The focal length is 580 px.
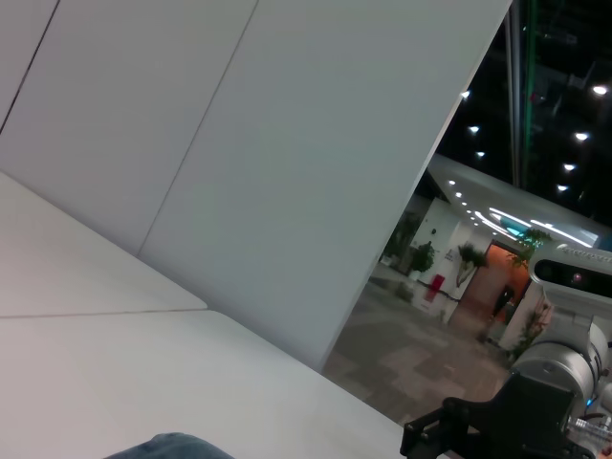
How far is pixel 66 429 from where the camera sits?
1.415 feet

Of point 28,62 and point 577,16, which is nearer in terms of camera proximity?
point 28,62

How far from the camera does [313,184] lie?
91.6 centimetres

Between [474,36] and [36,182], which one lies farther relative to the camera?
[36,182]

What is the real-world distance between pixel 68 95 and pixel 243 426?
785 millimetres

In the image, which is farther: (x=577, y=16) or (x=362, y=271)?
(x=577, y=16)

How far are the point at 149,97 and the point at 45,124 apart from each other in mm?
228

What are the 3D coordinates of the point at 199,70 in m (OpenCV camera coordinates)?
(-0.172, -0.280, 1.005)

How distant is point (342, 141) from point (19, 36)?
0.662 metres

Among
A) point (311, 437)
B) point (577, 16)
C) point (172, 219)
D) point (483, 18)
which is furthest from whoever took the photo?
point (577, 16)

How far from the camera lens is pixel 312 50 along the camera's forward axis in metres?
0.938

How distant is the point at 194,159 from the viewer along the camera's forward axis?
99.3 centimetres

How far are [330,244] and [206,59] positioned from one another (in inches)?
15.41

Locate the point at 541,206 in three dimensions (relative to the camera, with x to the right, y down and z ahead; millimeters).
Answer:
(2190, -243, 5319)

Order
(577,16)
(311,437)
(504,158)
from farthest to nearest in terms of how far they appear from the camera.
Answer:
(504,158)
(577,16)
(311,437)

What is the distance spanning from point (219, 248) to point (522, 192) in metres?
4.869

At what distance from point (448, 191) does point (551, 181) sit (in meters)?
0.962

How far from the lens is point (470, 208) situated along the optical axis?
5.281 meters

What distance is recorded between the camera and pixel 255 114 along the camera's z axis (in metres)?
0.960

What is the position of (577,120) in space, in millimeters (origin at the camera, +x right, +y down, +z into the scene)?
(2192, -886, 4653)

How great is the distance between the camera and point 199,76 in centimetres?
100.4

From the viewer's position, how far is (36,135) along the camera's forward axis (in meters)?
1.112

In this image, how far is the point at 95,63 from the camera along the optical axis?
3.546 ft
